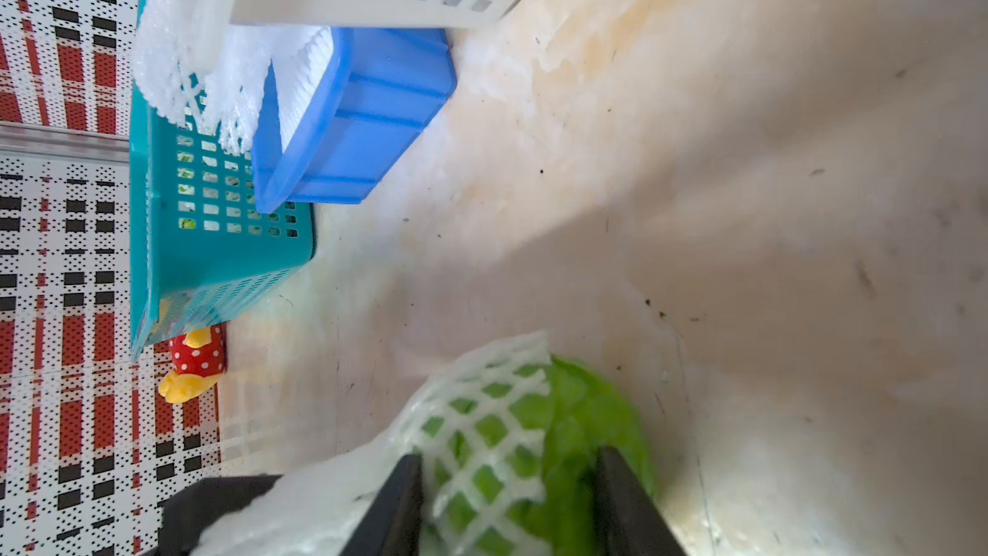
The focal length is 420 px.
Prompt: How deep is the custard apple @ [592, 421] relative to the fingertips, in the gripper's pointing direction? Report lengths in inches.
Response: 0.4 in

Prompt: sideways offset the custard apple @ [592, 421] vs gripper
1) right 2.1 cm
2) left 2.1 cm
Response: 1) right 2.1 cm

